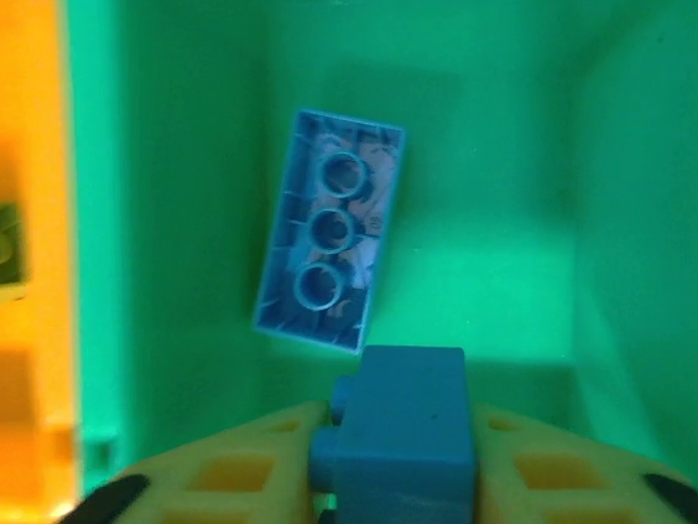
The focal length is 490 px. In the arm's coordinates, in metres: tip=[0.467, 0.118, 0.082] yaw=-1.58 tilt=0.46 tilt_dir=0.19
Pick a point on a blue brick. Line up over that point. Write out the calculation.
Blue brick: at (401, 419)
Spot straight below the gripper: (391, 424)
Offset right in the image ≈ 0.003 m
Offset up in the image ≈ 0.007 m
Image right, in the arm's axes = (cos(yaw), sin(yaw)) = (cos(-1.58), sin(-1.58)) = (-0.009, -1.000)
Image up, in the arm's axes = (-sin(yaw), cos(yaw)) = (1.000, -0.009)
Move = offset right × image right + offset up × image up = 0.003 × (-0.009, -1.000) + 0.007 × (1.000, -0.009) = (0.007, -0.003) m
Target = tip + move = (0.467, 0.118) + (0.007, -0.003) = (0.474, 0.115) m
Length of the move = √(0.007² + (-0.003)²) = 0.008 m
Already lined up (within 0.02 m)? 0.008 < 0.02, so yes
